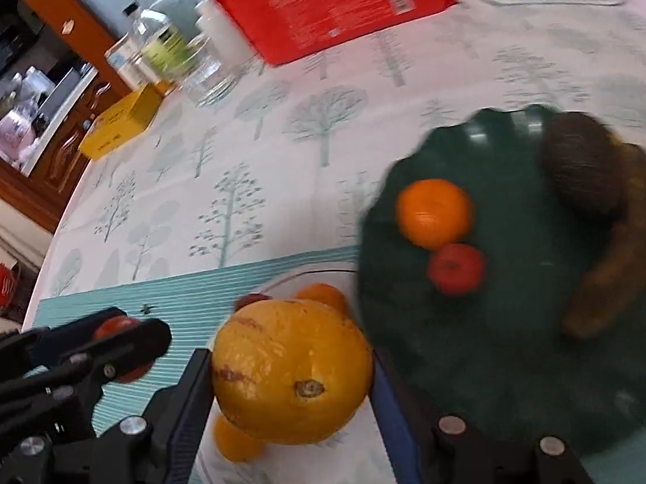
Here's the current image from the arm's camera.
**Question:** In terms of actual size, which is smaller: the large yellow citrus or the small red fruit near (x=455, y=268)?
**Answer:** small red fruit

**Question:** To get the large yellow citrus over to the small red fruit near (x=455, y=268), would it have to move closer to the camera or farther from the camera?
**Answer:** farther

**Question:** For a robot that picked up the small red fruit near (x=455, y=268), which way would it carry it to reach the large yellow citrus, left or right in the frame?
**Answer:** left

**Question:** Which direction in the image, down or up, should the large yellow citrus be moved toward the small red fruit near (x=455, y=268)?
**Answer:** up

